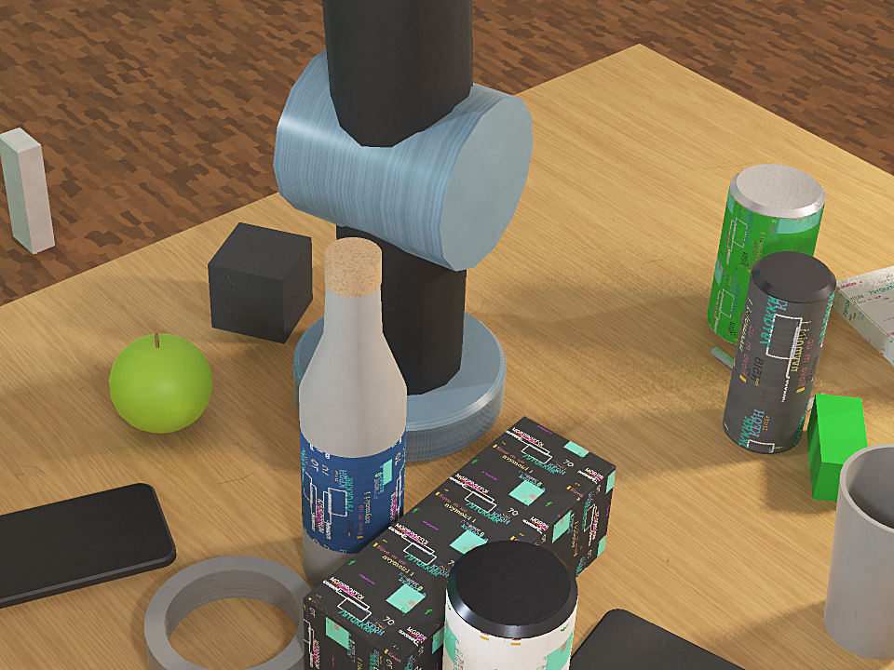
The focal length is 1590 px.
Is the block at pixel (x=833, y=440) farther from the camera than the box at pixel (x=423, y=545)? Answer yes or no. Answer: Yes
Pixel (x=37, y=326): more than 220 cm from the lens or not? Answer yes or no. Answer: No
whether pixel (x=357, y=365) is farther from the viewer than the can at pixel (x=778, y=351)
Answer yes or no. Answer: No
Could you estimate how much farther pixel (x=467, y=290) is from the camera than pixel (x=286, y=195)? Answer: 21.6 cm
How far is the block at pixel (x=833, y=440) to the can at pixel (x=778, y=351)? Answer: 7.4 cm
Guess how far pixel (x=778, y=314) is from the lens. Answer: 98.6 cm
